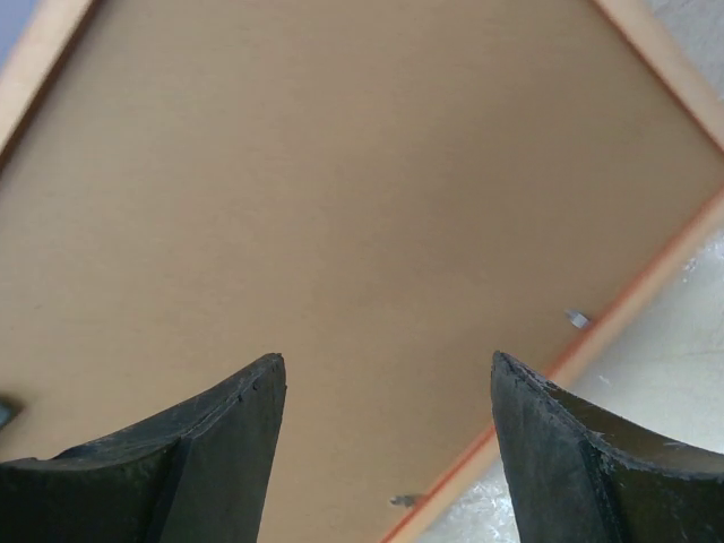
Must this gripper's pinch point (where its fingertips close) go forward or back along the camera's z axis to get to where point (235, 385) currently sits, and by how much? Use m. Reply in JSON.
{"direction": "back", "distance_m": 0.036}

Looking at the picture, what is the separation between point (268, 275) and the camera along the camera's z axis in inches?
11.06

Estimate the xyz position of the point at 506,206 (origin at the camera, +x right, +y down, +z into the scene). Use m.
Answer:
(0.082, -0.037, 0.274)

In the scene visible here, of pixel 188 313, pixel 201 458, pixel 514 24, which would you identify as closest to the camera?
pixel 201 458

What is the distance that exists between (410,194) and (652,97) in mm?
140

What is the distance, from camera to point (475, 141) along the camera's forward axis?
0.854 feet

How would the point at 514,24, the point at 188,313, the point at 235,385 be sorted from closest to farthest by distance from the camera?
1. the point at 235,385
2. the point at 514,24
3. the point at 188,313

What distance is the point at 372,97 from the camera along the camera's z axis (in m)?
0.251

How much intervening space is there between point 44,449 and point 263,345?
0.479 ft

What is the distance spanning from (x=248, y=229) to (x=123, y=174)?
0.065m

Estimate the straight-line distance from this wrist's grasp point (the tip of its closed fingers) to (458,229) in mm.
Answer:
148

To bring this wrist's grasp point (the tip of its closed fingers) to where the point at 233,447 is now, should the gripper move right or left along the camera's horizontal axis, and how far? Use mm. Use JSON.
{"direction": "left", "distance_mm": 33}

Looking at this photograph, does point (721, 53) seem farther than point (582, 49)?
Yes

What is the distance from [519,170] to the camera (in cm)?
26.6

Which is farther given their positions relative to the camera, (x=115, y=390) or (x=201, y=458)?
(x=115, y=390)

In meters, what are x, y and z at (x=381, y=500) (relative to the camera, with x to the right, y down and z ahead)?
(0.015, 0.167, 0.354)

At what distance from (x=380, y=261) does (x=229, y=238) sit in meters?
0.084

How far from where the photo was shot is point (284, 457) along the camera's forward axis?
1.083ft

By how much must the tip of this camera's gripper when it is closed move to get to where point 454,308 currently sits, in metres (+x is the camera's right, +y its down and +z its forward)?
(0.049, -0.006, 0.147)

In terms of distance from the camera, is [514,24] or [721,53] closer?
[514,24]

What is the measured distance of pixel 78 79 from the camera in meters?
0.230

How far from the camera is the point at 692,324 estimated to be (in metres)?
0.296

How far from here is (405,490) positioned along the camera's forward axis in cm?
35.2

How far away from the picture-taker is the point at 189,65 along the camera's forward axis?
24.1cm

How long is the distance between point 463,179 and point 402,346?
108 mm

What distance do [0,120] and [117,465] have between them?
0.758 feet

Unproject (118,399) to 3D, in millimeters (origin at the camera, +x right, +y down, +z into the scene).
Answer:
(-144, 76, 298)
